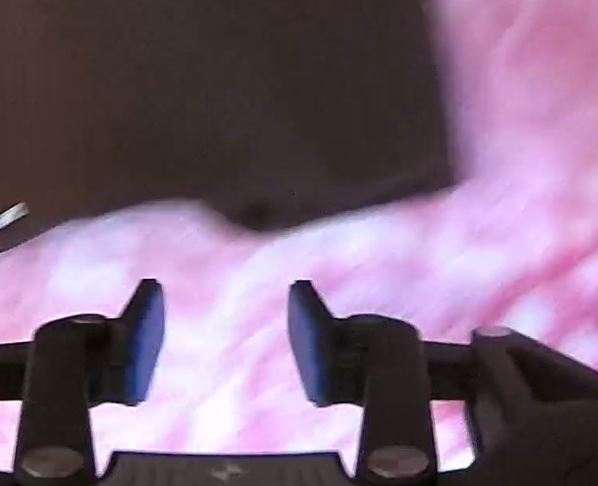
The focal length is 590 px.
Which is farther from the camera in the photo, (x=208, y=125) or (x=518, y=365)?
(x=208, y=125)

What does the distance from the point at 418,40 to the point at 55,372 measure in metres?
0.179

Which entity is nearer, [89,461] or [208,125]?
[89,461]

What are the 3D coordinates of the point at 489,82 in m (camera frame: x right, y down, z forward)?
(0.072, -0.057, 0.205)

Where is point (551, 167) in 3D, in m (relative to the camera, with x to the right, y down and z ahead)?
(0.091, -0.024, 0.196)

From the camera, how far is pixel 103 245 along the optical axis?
0.870ft

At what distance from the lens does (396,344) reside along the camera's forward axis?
100 millimetres

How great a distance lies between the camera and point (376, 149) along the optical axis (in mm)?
214

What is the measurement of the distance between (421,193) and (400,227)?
0.015 m

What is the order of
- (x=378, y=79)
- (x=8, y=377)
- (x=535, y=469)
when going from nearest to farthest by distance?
(x=535, y=469) → (x=8, y=377) → (x=378, y=79)

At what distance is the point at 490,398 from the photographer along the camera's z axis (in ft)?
0.278

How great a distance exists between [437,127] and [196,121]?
93mm

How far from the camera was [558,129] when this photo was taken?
0.639 feet

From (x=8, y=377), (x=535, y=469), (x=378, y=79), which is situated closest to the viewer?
(x=535, y=469)

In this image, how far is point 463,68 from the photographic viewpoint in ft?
0.683

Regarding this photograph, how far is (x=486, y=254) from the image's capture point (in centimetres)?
20.4

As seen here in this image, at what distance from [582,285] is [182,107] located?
6.54 inches

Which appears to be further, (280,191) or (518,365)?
(280,191)

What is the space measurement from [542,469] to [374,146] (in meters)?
0.164

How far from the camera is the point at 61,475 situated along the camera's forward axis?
6.0 centimetres

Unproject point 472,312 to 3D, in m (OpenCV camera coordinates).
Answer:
(0.063, 0.026, 0.206)

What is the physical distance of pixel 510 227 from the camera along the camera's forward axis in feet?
0.660

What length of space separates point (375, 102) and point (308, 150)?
0.031 metres
